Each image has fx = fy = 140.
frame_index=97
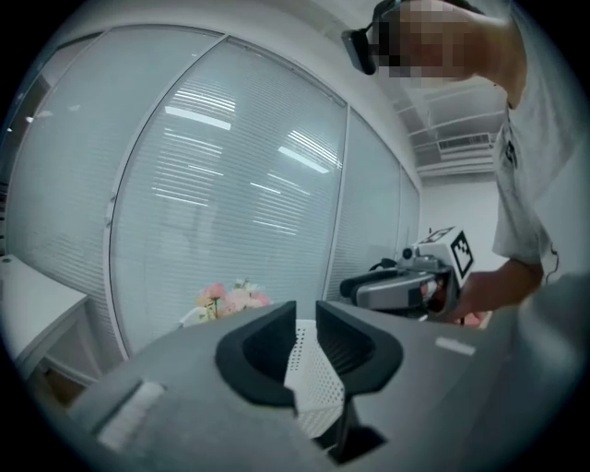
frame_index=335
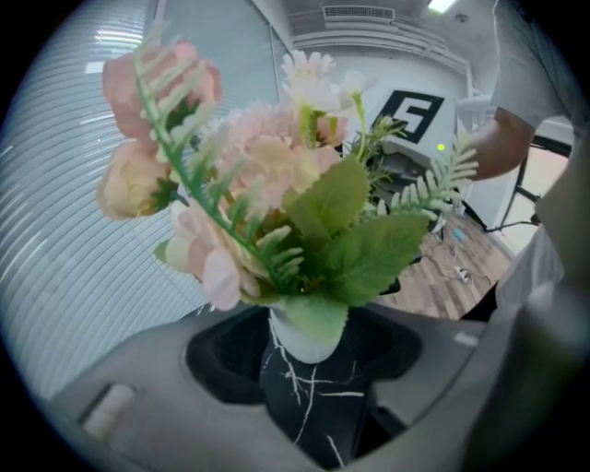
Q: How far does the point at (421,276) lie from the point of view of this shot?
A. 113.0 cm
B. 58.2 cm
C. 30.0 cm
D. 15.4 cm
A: A
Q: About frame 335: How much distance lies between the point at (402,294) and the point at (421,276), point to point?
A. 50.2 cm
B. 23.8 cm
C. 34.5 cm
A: C
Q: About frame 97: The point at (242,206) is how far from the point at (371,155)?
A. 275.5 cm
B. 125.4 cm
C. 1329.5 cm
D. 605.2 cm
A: B
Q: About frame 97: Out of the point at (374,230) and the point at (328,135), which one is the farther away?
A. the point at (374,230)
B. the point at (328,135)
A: A
